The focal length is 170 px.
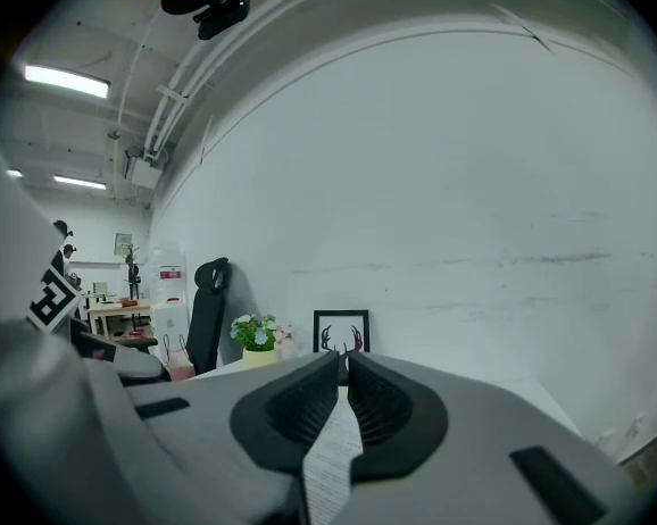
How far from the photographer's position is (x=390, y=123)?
445 mm

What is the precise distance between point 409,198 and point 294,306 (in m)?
0.49

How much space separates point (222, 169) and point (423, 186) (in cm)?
123.0

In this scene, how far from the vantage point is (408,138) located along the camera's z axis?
415mm

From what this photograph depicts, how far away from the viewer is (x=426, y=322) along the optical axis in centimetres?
36.9

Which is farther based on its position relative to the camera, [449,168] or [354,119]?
[354,119]

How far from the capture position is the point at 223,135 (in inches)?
43.80

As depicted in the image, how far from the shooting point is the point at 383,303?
42.9 centimetres

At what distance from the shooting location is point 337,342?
428 mm

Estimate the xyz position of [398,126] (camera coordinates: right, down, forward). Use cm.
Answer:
(21.1, -42.9, 43.2)

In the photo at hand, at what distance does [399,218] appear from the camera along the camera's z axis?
422 millimetres

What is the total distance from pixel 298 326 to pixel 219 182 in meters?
1.06

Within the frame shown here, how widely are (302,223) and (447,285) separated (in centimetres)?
48.0

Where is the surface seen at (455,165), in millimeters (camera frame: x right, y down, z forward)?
(328, -260, 349)

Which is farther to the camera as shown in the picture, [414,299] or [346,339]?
[346,339]

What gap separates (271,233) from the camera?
67.1 cm

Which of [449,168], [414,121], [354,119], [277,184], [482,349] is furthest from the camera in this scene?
[277,184]
